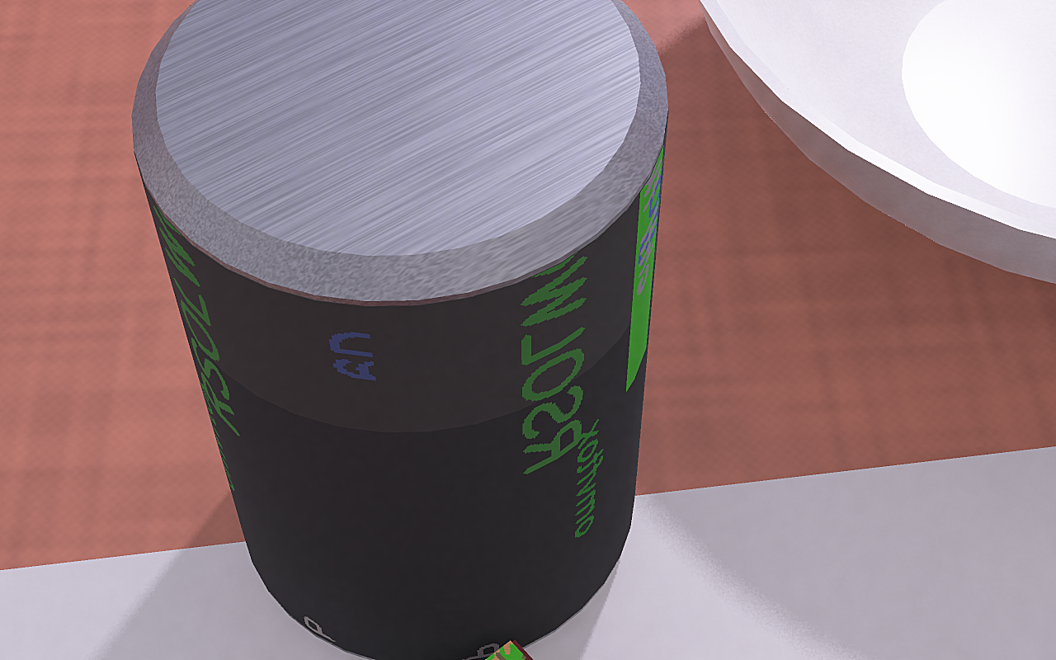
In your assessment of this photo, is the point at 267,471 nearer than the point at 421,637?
Yes

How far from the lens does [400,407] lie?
0.22m

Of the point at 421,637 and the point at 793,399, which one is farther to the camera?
the point at 793,399

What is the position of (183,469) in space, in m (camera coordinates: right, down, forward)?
(-0.067, 0.027, 0.310)

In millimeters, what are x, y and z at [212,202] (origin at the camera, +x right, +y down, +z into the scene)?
(-40, -16, 203)

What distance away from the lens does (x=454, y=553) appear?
248 mm

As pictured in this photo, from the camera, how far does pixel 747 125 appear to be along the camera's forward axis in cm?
36.7

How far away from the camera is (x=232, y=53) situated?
0.722 ft

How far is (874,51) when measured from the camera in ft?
1.23

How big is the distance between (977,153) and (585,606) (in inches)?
5.64

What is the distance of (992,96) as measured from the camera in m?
0.37

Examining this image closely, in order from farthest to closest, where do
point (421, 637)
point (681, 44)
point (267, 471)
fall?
point (681, 44)
point (421, 637)
point (267, 471)

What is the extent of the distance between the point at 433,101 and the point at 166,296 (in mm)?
141

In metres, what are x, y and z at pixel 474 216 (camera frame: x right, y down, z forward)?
(-0.007, -0.014, 0.201)

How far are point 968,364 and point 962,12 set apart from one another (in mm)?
104

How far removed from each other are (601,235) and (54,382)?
16.0 centimetres

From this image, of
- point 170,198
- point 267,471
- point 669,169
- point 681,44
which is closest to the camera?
point 170,198

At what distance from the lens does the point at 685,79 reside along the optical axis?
377mm

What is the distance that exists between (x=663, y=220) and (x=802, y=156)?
0.124 ft

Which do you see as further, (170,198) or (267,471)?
(267,471)

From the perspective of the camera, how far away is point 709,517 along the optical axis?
0.30 meters

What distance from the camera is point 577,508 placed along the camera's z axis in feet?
0.84

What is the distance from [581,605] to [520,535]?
0.04 metres
